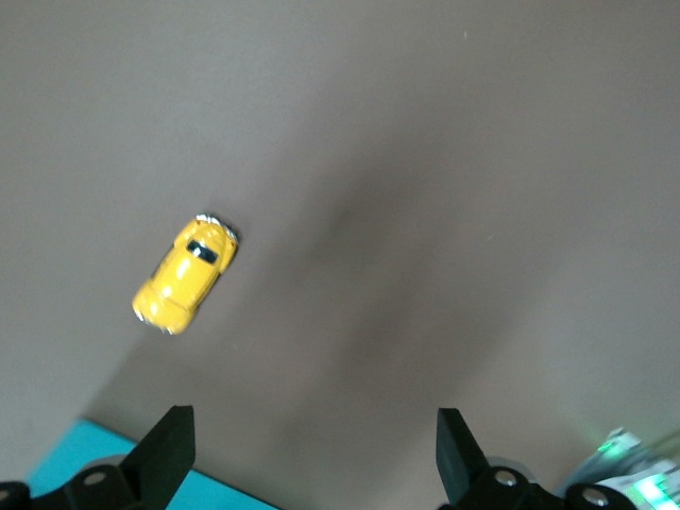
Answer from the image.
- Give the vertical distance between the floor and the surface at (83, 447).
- roughly 3.2 cm
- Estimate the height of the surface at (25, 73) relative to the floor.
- roughly 0.0 cm
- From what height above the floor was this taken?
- roughly 36.1 cm
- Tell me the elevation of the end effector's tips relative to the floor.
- roughly 22.4 cm
